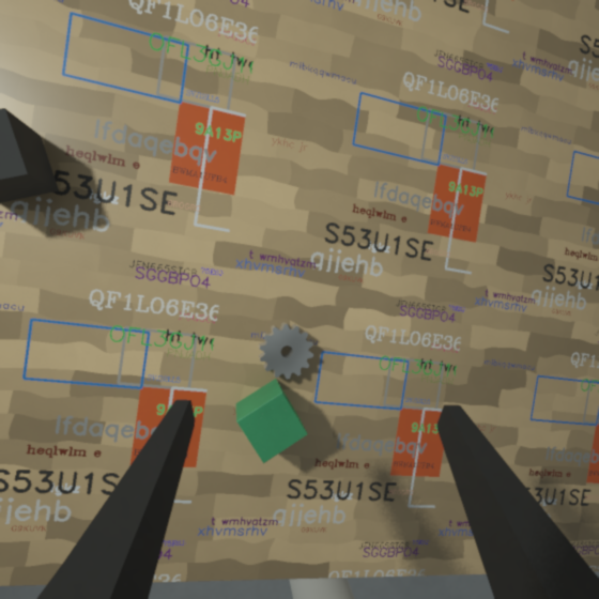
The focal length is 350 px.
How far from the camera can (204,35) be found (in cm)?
24.7

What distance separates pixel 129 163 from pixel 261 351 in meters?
0.163

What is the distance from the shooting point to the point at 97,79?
0.771ft

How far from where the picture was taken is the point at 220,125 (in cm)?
25.2

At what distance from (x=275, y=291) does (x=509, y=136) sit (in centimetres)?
24.3

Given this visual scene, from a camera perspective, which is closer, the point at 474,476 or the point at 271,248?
the point at 474,476

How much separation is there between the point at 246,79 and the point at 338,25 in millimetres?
85

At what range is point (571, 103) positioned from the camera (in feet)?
1.015

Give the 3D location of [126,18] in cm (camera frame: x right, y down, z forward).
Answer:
(-11.8, -19.2, 23.7)

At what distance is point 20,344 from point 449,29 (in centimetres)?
40.3

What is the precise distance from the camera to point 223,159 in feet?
0.832

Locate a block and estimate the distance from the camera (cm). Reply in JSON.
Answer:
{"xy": [270, 420], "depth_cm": 23.4}

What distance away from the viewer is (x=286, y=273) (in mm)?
267

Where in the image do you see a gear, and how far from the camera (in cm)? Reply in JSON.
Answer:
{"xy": [294, 354], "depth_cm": 26.0}

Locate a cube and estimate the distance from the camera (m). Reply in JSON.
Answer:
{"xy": [22, 160], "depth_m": 0.197}

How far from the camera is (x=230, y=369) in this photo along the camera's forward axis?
0.262m

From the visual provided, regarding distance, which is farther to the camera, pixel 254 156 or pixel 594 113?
pixel 594 113

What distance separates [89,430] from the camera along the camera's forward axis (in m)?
0.245

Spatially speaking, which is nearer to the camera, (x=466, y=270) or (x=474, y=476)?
(x=474, y=476)

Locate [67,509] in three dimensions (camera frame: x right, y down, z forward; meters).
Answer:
(-0.164, 0.148, 0.245)
